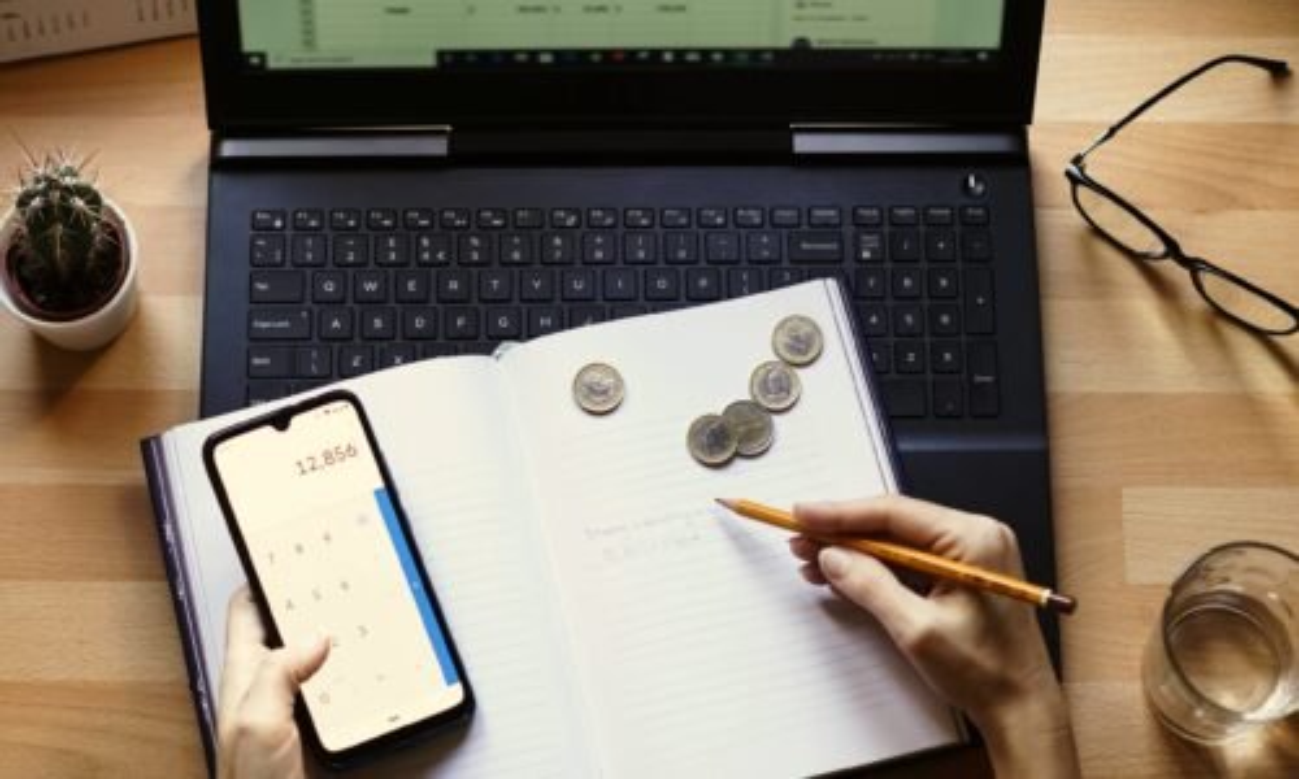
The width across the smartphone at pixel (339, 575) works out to 0.07 metres.
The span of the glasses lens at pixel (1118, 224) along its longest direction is 0.05 metres.
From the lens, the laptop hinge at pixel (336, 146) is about 1.22 metres away.
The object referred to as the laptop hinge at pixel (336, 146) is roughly 0.11 metres long.
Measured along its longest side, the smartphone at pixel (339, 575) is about 0.15 metres.
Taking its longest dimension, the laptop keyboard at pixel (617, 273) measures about 0.34 metres.
